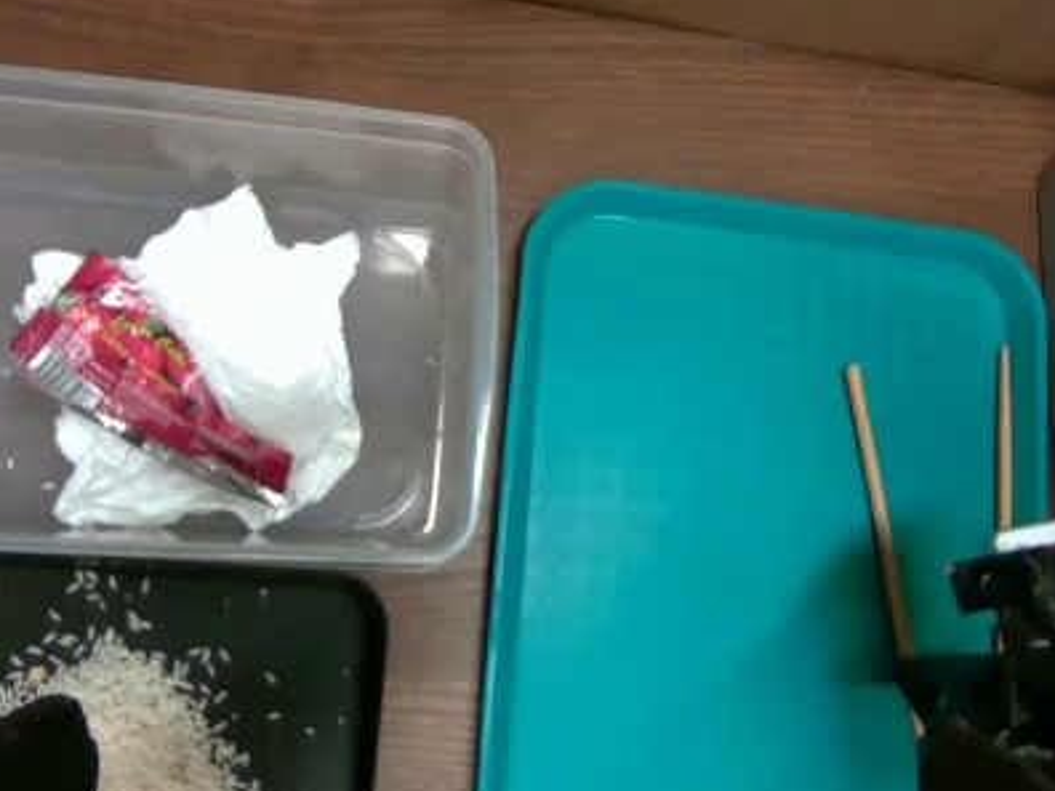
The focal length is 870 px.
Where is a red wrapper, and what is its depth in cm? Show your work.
Pixel: (97, 347)
Edges: (55, 303), (257, 497)
Size in pixels = √((257 − 55)² + (497 − 303)²) = 280 px
Real size ≈ 12.0 cm
Depth = focal length × real size / size in pixels = 870 × 12.0 / 280 = 37.3 cm
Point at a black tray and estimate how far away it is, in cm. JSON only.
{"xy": [299, 621], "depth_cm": 42.3}
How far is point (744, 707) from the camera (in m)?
0.452
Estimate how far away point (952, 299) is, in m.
0.500
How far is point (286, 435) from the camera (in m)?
0.412
